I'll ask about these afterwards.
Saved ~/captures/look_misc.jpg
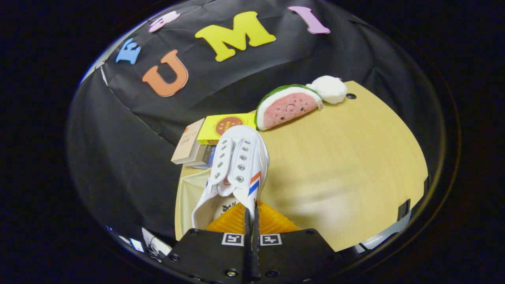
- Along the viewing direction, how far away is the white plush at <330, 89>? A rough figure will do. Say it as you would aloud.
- Sixteen inches.
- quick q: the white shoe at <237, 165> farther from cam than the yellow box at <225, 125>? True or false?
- False.
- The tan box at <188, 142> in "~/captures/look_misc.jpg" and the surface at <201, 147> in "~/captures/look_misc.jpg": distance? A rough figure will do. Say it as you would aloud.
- Three inches.
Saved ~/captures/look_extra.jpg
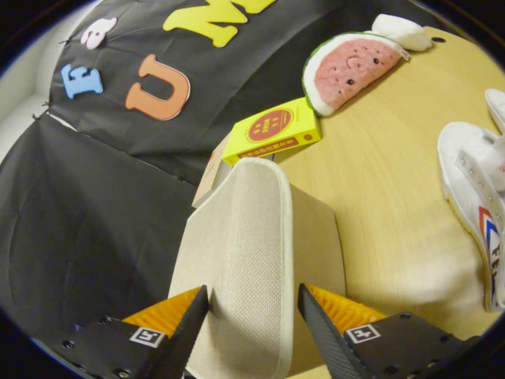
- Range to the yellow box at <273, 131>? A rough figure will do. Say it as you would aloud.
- Eighteen inches.
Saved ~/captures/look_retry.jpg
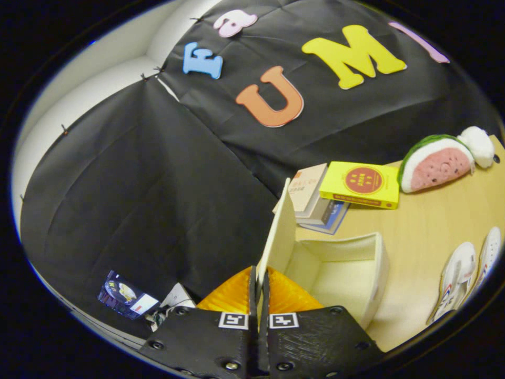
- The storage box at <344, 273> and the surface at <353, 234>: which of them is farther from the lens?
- The surface at <353, 234>.
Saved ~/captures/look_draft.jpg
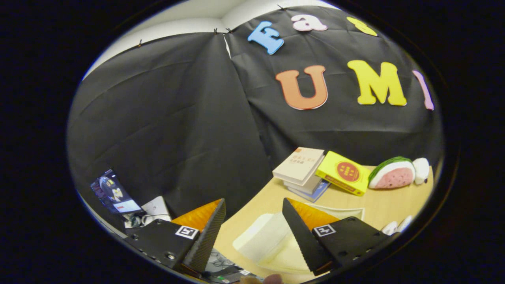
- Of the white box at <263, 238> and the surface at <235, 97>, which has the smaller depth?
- The white box at <263, 238>.
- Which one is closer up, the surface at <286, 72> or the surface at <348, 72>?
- The surface at <348, 72>.
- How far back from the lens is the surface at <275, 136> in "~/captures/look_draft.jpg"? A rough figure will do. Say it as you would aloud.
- Thirty-eight inches.
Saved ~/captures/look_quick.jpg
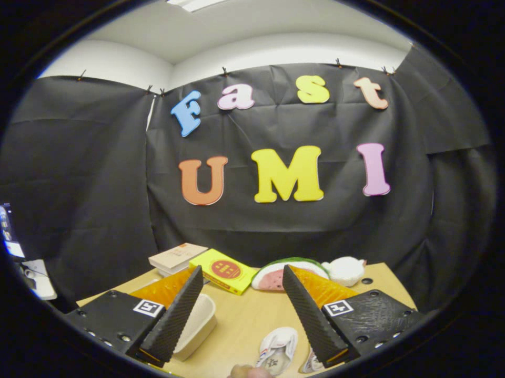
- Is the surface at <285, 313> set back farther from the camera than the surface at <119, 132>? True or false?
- False.
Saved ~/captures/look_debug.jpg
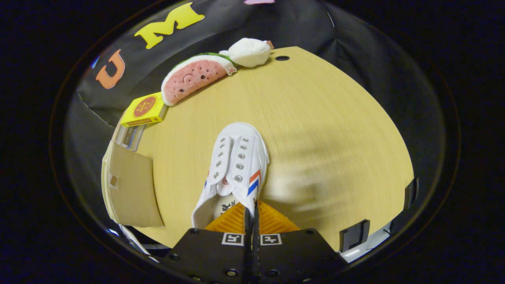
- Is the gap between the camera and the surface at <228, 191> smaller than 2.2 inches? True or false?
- False.
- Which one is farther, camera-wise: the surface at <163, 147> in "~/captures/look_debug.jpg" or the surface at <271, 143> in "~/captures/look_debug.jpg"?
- The surface at <163, 147> in "~/captures/look_debug.jpg".
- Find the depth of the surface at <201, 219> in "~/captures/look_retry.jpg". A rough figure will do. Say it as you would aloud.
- Thirty-six inches.
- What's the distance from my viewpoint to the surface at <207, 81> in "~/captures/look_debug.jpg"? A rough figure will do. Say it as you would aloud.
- Fourteen inches.
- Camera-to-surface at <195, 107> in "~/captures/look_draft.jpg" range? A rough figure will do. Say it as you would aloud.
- Twenty-seven inches.
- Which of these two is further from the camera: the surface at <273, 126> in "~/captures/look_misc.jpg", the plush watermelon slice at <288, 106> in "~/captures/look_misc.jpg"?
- The surface at <273, 126> in "~/captures/look_misc.jpg".
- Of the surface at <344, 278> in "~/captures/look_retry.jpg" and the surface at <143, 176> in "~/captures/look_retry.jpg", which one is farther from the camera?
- The surface at <143, 176> in "~/captures/look_retry.jpg".
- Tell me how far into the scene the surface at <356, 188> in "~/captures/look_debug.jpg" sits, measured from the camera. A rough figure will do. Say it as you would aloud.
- Five inches.
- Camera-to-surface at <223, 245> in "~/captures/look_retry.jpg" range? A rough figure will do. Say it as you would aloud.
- Thirty-seven inches.
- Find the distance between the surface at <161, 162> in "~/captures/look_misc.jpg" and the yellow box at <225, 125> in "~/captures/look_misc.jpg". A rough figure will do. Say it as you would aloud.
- Twenty-eight inches.
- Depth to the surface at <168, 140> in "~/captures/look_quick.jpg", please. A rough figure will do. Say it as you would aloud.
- Forty-one inches.
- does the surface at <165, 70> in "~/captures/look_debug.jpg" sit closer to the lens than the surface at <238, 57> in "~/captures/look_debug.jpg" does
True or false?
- False.
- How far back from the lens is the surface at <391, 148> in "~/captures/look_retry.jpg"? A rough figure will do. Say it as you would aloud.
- Twenty-one inches.
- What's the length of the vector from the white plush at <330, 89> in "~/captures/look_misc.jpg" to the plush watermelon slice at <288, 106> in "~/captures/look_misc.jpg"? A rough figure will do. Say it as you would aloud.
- Eight inches.
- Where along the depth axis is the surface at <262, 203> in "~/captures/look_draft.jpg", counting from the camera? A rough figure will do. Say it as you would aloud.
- Twenty-two inches.
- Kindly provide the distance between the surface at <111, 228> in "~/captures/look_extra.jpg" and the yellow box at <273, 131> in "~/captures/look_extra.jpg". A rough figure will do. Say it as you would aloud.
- Thirty-four inches.
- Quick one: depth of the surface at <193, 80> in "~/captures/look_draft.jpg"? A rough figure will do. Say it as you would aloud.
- Twenty-five inches.
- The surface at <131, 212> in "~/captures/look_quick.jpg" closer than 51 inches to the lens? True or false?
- True.
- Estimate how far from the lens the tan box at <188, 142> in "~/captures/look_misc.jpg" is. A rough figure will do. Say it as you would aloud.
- Twenty-three inches.
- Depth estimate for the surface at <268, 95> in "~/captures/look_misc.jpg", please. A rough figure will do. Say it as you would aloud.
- Nineteen inches.
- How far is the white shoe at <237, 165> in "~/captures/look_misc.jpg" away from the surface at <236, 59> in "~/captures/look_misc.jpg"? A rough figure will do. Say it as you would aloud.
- Twenty-seven inches.
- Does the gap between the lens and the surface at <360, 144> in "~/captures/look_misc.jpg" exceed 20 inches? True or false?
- False.
